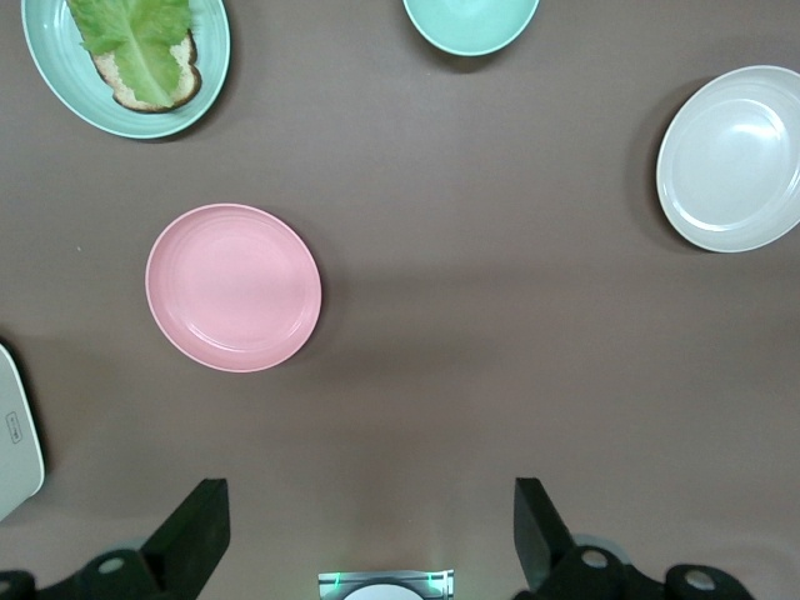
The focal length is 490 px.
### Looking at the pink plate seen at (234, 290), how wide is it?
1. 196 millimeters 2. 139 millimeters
1

